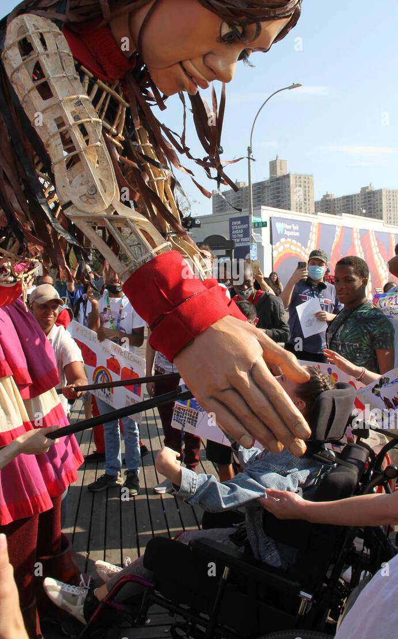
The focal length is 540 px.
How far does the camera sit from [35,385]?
1.90 meters

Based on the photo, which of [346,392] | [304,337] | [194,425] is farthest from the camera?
[304,337]

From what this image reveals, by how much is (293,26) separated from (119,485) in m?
3.82

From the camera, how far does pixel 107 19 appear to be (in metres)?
1.43

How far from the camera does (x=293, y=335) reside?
4959mm

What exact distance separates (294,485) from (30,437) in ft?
4.14

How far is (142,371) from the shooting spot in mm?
3479

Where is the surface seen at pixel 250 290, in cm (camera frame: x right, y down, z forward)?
(54, -30, 560)

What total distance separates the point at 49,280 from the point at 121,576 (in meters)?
3.29

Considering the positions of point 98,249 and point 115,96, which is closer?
point 98,249

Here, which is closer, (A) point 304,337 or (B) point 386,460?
(B) point 386,460

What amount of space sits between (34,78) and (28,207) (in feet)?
1.11

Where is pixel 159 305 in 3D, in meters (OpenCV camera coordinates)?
(-0.09, -0.03, 1.16)

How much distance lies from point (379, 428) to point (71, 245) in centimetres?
167

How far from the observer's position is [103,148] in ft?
4.43

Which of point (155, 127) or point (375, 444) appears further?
point (375, 444)

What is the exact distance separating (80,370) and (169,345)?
2551 millimetres

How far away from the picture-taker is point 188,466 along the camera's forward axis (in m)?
4.31

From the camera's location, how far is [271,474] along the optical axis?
7.59 feet

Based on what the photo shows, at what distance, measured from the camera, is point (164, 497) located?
4274mm

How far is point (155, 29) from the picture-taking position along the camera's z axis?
4.70 feet

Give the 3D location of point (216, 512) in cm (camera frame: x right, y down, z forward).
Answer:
(8, 83, 235)

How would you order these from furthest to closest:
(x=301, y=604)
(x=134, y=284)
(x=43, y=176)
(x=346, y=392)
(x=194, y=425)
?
(x=194, y=425) → (x=346, y=392) → (x=301, y=604) → (x=43, y=176) → (x=134, y=284)
